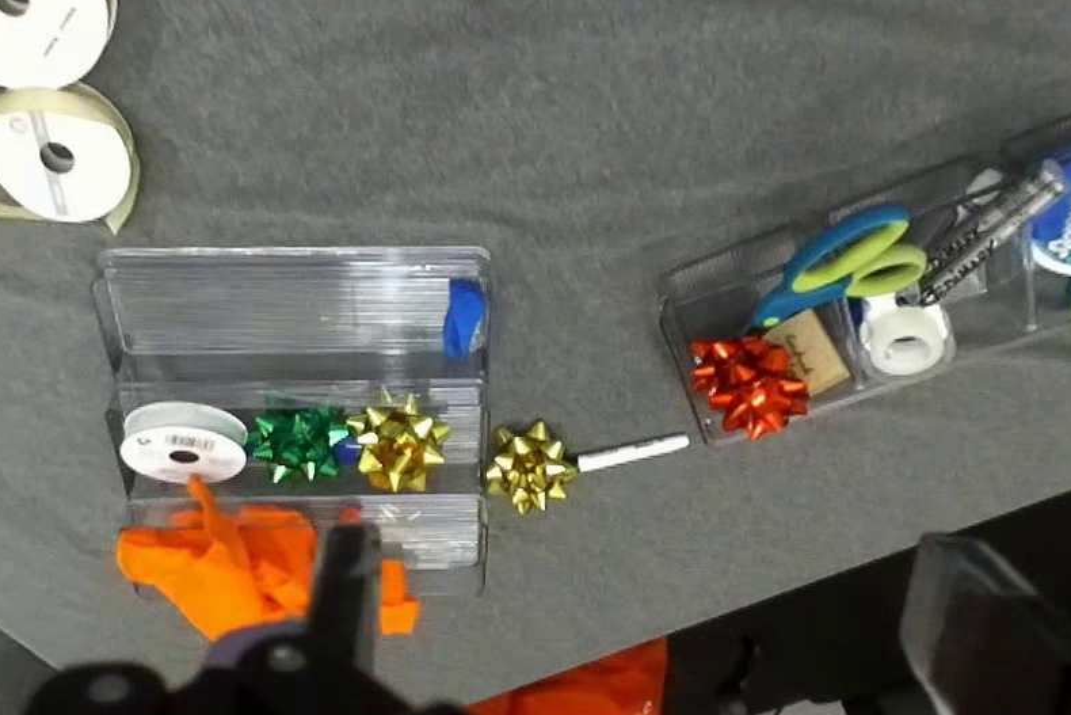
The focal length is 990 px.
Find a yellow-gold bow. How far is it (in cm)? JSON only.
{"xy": [399, 436], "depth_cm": 66.6}
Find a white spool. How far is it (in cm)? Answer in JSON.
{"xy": [19, 18], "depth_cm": 52.8}
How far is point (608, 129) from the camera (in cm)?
60.3
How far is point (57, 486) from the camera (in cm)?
77.6
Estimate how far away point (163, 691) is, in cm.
10.9
